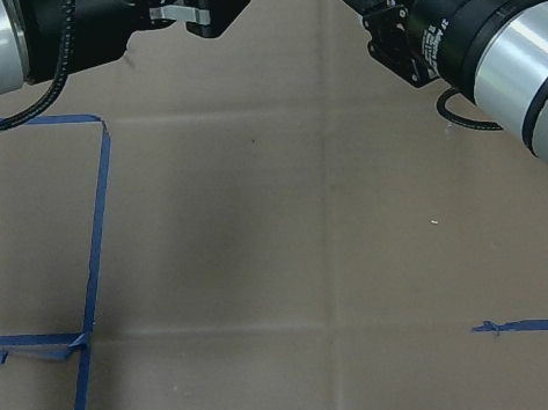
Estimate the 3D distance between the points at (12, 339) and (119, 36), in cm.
46.8
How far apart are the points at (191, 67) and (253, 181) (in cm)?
15.4
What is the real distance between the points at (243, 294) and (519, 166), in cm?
31.3
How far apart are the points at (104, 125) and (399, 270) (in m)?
0.357
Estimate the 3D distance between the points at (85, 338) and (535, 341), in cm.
43.8
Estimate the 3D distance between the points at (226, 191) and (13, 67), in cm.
44.1
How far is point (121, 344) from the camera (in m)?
0.791
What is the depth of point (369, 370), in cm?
76.8
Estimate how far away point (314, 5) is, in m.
0.941
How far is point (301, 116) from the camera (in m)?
0.884
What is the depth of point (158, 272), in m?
0.820
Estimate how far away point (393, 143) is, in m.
0.860
